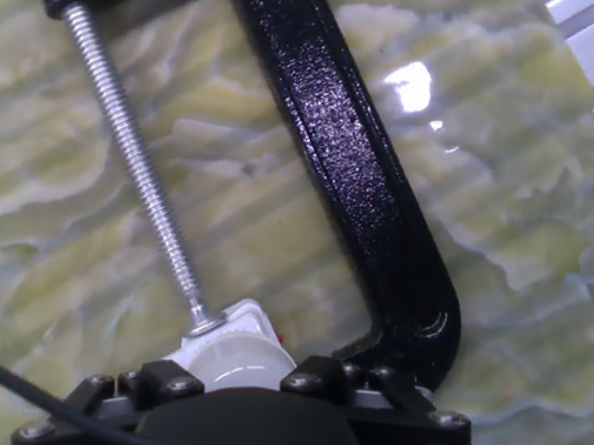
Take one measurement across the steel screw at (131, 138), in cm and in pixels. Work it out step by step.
Actual span: about 17.6 cm
Opposite edges: (78, 3), (208, 331)
Span in the image = sqrt((208 - 78)^2 + (331 - 3)^2) = 353 px
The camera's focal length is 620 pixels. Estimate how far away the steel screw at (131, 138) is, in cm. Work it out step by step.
Distance = focal length * actual span / span in the image = 620 * 17.6 / 353 = 30.9 cm
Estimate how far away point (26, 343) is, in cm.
32.9
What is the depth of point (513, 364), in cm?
33.8
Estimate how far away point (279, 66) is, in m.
0.32
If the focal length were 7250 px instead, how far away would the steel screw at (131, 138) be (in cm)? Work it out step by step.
Distance = focal length * actual span / span in the image = 7250 * 17.6 / 353 = 361.5 cm
